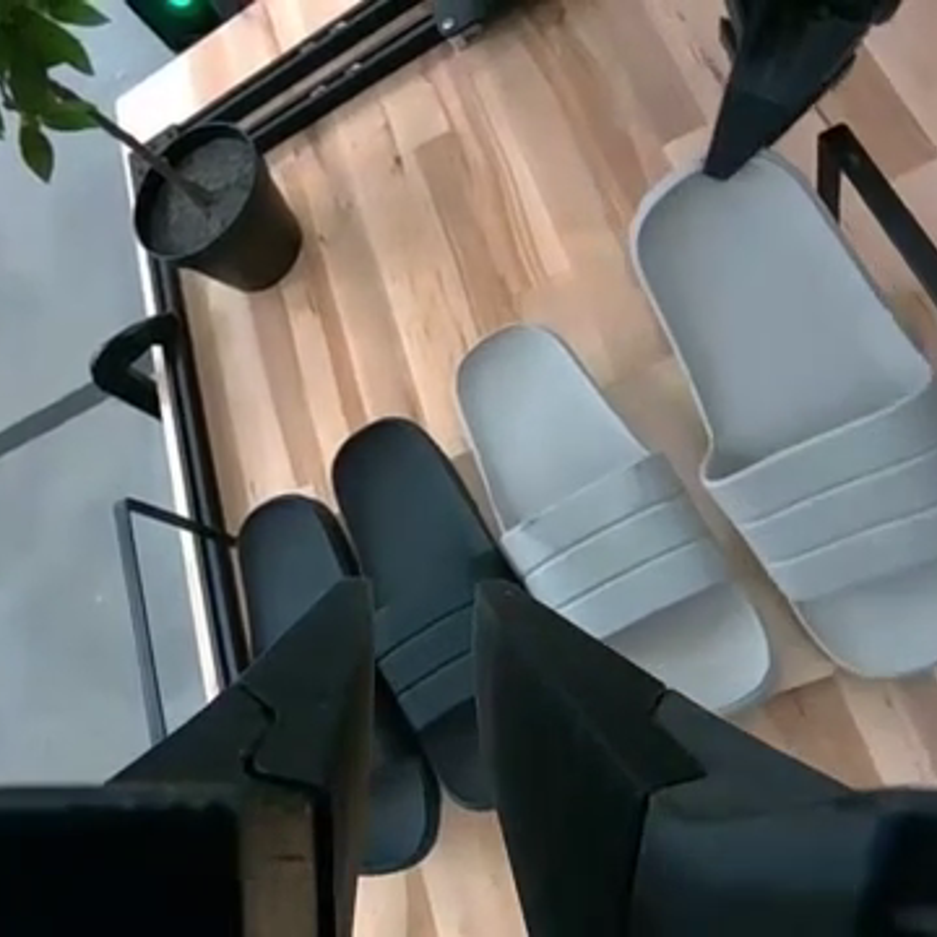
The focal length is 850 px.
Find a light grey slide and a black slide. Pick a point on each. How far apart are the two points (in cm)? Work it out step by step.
Light grey slide: at (849, 477), depth ≈ 35.7 cm
Black slide: at (425, 547), depth ≈ 51.4 cm
Difference in the image plane ≈ 17.5 cm
Depth difference = 51.4 - 35.7 = 15.7 cm
Total distance = √(difference in the image plane² + depth difference²) = √(17.5² + 15.7²) = 23.5 cm
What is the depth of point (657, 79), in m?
0.619
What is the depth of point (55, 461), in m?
2.151
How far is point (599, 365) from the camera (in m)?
0.576
